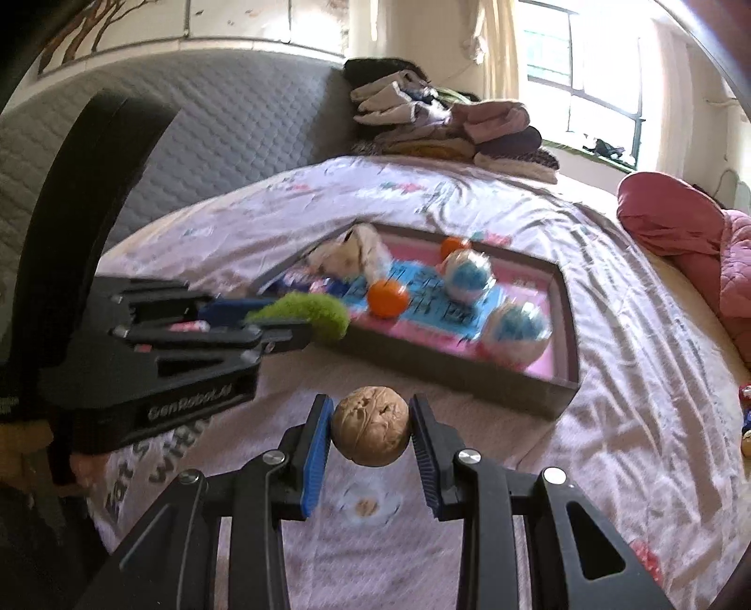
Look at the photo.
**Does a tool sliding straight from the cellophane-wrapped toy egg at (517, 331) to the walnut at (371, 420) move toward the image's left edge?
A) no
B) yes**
B) yes

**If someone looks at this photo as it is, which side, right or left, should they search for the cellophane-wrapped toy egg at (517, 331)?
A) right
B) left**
A) right

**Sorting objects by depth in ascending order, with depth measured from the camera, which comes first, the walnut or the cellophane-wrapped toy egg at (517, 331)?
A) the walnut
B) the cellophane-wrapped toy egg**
A) the walnut

